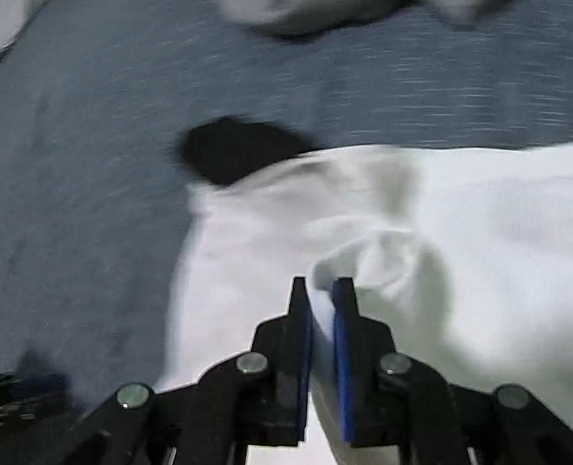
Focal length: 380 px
less depth (the point at column 181, row 234 vs the point at column 470, row 158) = point at column 470, row 158
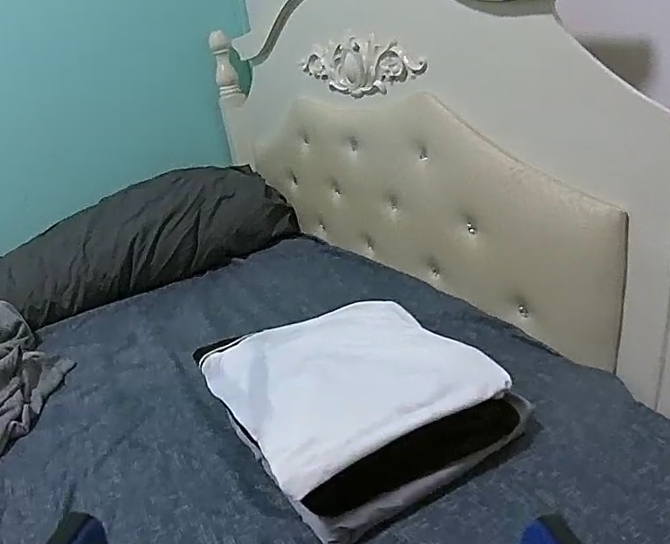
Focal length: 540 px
less depth (the point at column 325, row 51 vs the point at column 591, row 230) = point at column 591, row 230
